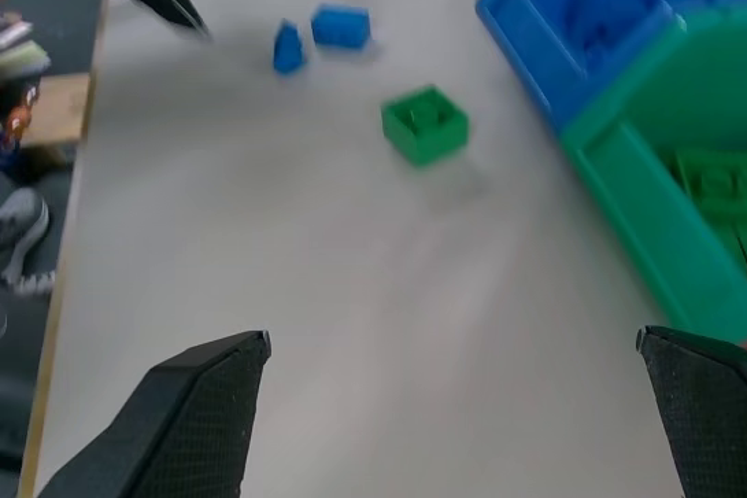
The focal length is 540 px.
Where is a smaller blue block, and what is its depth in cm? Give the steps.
Position in the image: (288, 43)
Endpoints: (289, 22), (289, 73)
Span in pixels = 73 - 22 = 51 px
True span ≈ 3.0 cm
Depth = focal length * true span / span in pixels = 540 * 3.0 / 51 = 31.8 cm
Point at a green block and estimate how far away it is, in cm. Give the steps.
Position in the image: (425, 124)
Endpoints: (390, 141), (460, 110)
Span in pixels = sqrt((460 - 390)^2 + (141 - 110)^2) = 77 px
True span ≈ 3.8 cm
Depth = focal length * true span / span in pixels = 540 * 3.8 / 77 = 26.6 cm
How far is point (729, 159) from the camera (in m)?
0.230
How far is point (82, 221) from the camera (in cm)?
24.5
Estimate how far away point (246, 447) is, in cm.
9.0
